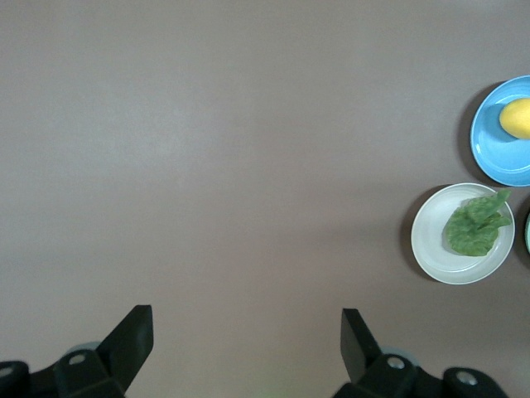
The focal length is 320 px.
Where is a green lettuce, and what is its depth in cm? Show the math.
Position in the image: (472, 228)
Endpoints: (456, 252), (503, 189)
Span in pixels = √((503 - 456)² + (252 - 189)²) = 79 px
Real span ≈ 14.3 cm
Distance = focal length × real span / span in pixels = 320 × 14.3 / 79 = 57.9 cm
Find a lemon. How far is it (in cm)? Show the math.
Position in the image: (514, 119)
Endpoints: (514, 100), (514, 136)
Span in pixels = 136 - 100 = 36 px
Real span ≈ 6.1 cm
Distance = focal length × real span / span in pixels = 320 × 6.1 / 36 = 54.2 cm
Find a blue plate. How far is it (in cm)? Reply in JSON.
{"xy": [501, 153], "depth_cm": 60.3}
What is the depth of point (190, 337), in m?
0.655
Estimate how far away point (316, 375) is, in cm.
67.0
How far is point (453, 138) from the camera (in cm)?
60.4
